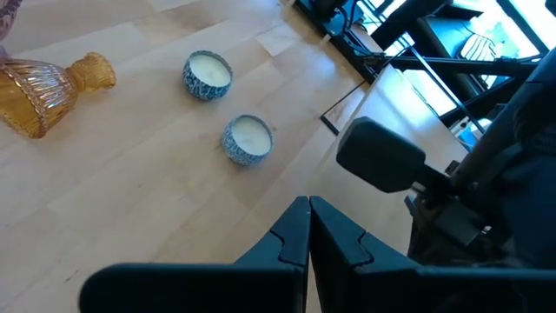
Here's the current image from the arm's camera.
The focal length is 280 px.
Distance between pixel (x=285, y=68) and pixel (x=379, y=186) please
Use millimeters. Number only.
391
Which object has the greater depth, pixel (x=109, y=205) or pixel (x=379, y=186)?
pixel (x=109, y=205)
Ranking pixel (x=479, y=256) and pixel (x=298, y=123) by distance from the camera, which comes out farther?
pixel (x=298, y=123)
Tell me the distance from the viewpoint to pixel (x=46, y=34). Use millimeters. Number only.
301
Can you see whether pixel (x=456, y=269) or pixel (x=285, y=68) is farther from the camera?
pixel (x=285, y=68)
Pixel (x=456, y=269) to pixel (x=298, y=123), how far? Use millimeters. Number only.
423
